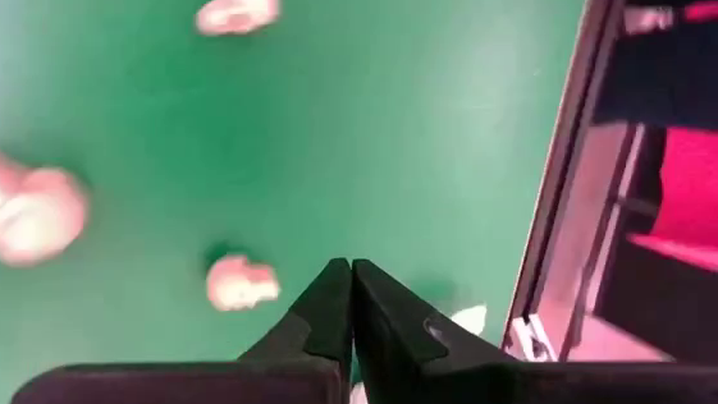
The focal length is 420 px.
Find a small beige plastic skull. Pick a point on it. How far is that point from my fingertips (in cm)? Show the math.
Where the fingertips would meet: pixel (351, 280), depth ≈ 11.0 cm
Small beige plastic skull: pixel (241, 284), depth ≈ 13.6 cm
Forward = object depth − fingertip depth = 13.6 − 11.0 = 2.6 cm
Right of the fingertips ≈ -3.3 cm
Down from the fingertips ≈ 0.6 cm
Straight-line distance = √(forward² + right² + down²) = √(2.6² + (-3.3)² + 0.6²) = 4.2 cm
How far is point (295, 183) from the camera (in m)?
0.142
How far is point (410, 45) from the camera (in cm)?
14.4
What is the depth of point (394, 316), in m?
0.073
